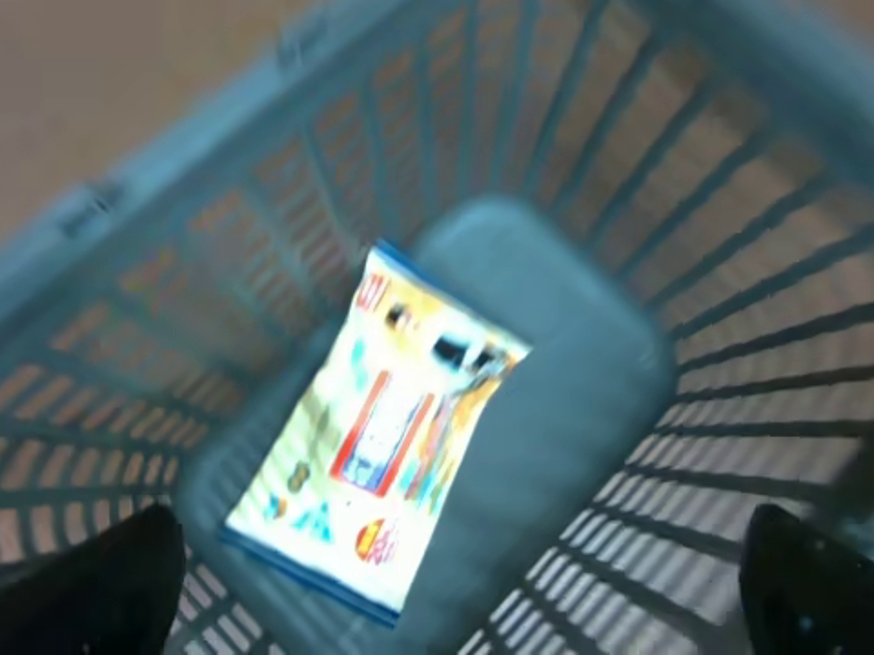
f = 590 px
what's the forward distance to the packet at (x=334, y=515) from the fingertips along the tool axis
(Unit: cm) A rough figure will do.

24 centimeters.

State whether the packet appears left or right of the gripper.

Left.

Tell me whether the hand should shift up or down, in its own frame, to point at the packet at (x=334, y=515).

Down.

